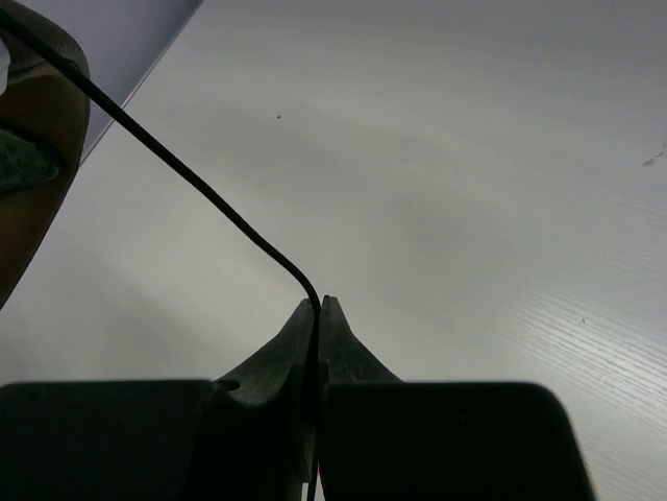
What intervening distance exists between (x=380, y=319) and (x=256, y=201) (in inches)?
7.73

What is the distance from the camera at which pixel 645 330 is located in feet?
0.944

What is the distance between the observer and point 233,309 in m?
0.414

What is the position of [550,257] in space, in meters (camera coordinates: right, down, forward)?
(0.173, 0.003, 0.328)

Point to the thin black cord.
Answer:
(198, 183)

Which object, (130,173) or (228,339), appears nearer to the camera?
(228,339)

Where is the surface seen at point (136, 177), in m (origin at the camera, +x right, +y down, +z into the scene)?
(-0.265, -0.100, 0.543)

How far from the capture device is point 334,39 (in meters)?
0.513

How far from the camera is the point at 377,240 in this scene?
38.7 cm

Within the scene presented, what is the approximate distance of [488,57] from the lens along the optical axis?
42.2cm

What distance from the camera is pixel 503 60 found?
0.415 m

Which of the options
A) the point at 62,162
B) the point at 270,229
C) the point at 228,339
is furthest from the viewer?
the point at 270,229

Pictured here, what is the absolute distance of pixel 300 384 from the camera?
75 mm

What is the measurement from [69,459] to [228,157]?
0.498 m

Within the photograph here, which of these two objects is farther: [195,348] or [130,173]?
[130,173]

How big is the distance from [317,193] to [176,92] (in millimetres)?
307

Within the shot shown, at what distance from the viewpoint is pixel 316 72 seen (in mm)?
500

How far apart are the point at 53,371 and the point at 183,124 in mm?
340
